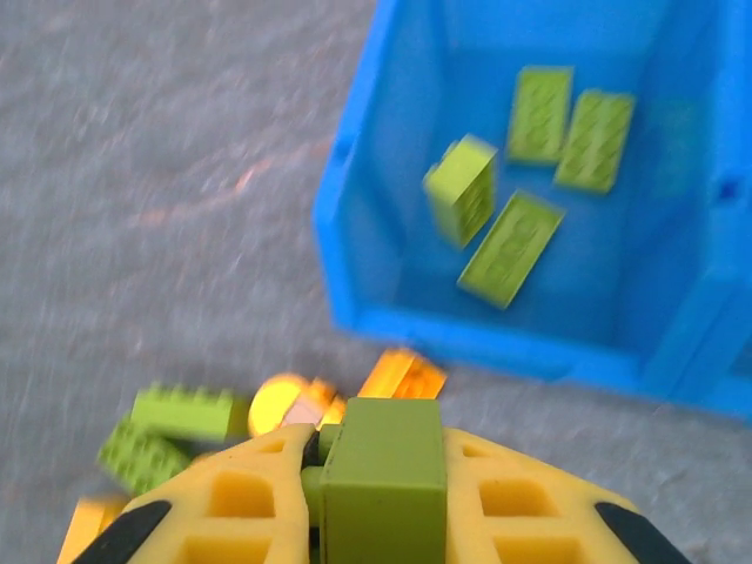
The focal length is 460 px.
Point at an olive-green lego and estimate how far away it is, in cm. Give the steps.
Pixel: (382, 482)
Edge pixels: (320, 481), (445, 481)
Span in pixels = 445 − 320 = 125 px
Real span ≈ 1.7 cm
Distance from the camera = focal length × real span / span in pixels = 460 × 1.7 / 125 = 6.3 cm
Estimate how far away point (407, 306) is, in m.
0.280
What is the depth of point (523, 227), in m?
0.268
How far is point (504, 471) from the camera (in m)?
0.071
